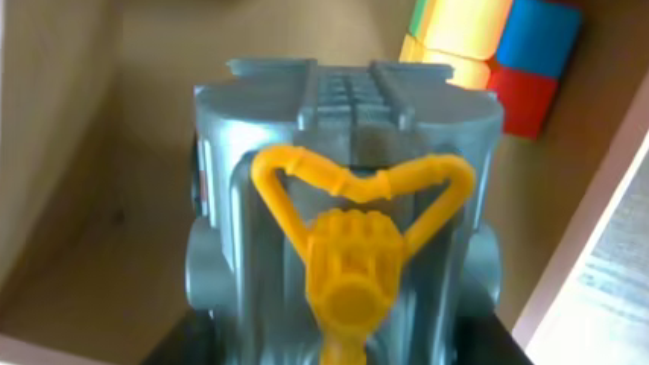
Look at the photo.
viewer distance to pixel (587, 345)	11.5 in
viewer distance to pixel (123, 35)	8.9 in
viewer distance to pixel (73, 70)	7.6 in
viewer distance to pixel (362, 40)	8.8 in
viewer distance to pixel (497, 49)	7.0 in
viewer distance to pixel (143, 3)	8.6 in
